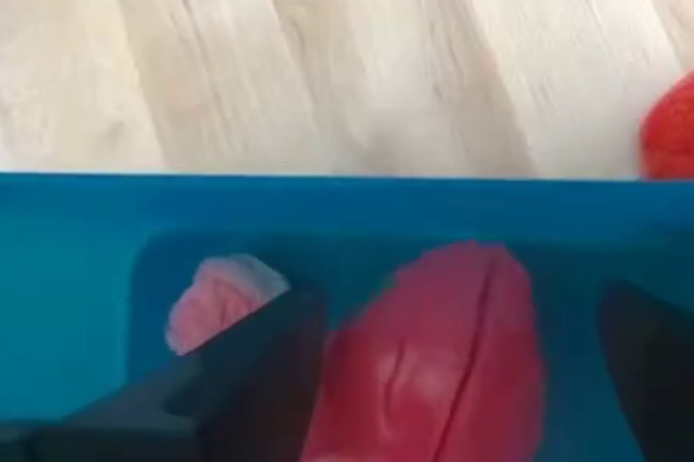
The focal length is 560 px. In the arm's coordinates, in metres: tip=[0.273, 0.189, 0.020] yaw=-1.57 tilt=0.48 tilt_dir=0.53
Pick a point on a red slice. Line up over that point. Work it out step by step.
Red slice: at (425, 437)
Spot straight below the gripper: (471, 296)
Gap right in the image ≈ -0.007 m
Gap up in the image ≈ -0.025 m
Image right, in the arm's axes = (cos(yaw), sin(yaw)) = (cos(-1.57), sin(-1.57)) = (0.001, -1.000)
Image up, in the arm's axes = (-sin(yaw), cos(yaw)) = (1.000, 0.001)
Move = gap right * image right + gap up * image up = -0.007 * (0.001, -1.000) + (-0.025) * (1.000, 0.001) = (-0.025, 0.007) m
New position = tip + move = (0.273, 0.189) + (-0.025, 0.007) = (0.248, 0.196) m
Length of the move = sqrt((-0.025)^2 + 0.007^2) = 0.026 m
Lined up before moving (within 0.02 m)? 0.026 >= 0.02, so no
